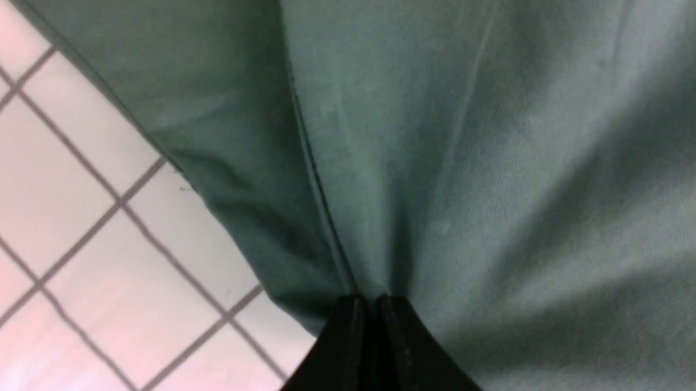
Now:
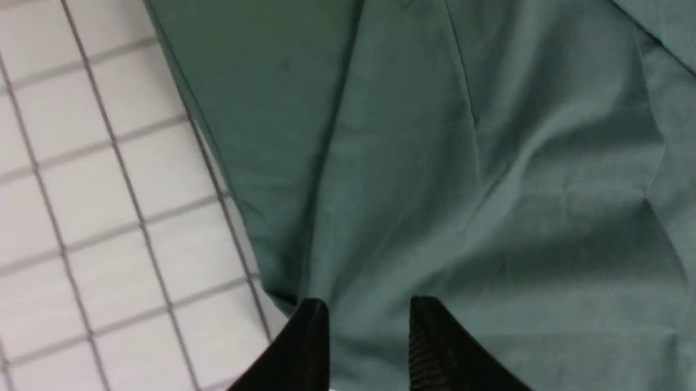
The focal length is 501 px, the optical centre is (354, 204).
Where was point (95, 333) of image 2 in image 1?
out of view
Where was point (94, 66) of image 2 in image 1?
out of view
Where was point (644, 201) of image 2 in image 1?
out of view
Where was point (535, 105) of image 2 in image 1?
out of view
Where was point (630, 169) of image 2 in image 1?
out of view
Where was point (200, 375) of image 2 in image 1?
out of view
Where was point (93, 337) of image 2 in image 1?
out of view
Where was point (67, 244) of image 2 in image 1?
out of view
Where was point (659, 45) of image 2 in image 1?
out of view
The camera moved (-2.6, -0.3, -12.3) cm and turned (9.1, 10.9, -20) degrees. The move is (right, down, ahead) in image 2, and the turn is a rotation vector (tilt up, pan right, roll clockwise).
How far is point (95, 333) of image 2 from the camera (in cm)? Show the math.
In image 1: out of view, so can't triangulate
Depth ≈ 25.3 cm
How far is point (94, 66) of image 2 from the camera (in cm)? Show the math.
In image 1: out of view, so can't triangulate
Depth ≈ 26.6 cm
